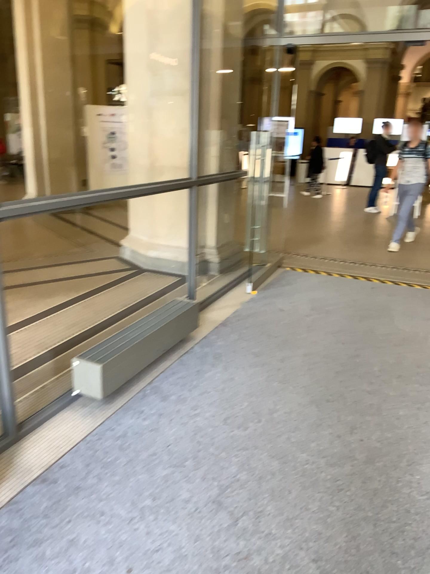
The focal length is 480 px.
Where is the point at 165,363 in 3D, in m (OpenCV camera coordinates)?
(-0.34, 0.53, 3.28)

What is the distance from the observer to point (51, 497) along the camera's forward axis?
2.05 metres

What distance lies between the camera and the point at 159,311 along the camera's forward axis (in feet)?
11.0

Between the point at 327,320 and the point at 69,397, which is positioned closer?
the point at 69,397

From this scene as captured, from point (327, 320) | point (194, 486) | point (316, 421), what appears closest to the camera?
point (194, 486)

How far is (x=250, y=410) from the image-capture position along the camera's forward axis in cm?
274

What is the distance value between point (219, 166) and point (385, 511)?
3.50 m

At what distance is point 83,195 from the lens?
8.52 ft

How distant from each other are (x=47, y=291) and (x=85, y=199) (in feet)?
7.37

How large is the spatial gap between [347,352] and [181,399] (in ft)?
4.52

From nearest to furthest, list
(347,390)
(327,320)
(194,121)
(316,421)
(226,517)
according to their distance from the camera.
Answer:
(226,517), (316,421), (347,390), (194,121), (327,320)

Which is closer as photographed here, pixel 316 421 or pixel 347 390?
pixel 316 421

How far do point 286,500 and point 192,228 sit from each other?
244 cm

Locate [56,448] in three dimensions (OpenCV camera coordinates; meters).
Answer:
(-0.79, 0.80, 2.36)

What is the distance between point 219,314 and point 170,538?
249 cm

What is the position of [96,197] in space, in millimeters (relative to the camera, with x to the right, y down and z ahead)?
(-666, -489, 2664)

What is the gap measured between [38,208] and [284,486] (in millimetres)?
1744

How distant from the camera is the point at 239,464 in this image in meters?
2.29

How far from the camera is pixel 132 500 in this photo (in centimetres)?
205

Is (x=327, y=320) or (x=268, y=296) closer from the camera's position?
(x=327, y=320)

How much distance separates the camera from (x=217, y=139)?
461cm

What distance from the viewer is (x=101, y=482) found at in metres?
2.14

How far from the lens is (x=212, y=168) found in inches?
183
